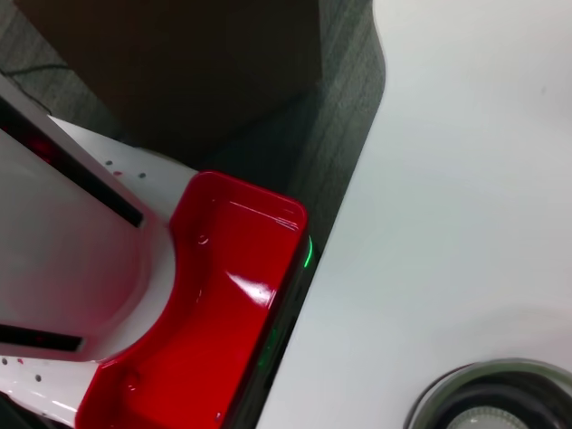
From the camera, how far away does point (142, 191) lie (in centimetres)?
79.5

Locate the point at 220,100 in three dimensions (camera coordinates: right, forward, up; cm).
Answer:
(-11.1, 93.2, 19.4)

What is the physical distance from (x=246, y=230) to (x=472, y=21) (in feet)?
1.701

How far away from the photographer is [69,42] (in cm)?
67.4

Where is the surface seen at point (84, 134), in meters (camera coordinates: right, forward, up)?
(-0.306, 0.845, 0.122)

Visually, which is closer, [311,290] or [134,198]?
[311,290]

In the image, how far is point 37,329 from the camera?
1.719ft

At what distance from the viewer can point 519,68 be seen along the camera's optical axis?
265 millimetres

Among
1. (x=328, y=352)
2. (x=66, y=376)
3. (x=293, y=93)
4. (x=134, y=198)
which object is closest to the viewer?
(x=328, y=352)

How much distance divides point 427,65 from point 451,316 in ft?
0.402

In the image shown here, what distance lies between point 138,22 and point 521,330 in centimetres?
61.8

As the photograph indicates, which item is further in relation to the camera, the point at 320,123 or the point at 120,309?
the point at 320,123

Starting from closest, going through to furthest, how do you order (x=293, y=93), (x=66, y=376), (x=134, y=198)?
1. (x=134, y=198)
2. (x=66, y=376)
3. (x=293, y=93)

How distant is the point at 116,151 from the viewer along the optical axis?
2.700 ft

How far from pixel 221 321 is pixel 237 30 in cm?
41.8

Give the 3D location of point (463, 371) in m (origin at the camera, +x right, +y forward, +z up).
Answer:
(0.061, 0.189, -0.054)

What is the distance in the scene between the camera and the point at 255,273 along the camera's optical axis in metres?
0.741

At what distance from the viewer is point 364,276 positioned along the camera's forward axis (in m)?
0.244

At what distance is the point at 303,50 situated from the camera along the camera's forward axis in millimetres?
938

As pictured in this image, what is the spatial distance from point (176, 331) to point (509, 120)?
557 mm

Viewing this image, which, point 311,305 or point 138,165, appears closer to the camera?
point 311,305

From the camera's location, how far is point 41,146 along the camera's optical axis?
44.2 centimetres

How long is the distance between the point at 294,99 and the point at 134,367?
23.05 inches
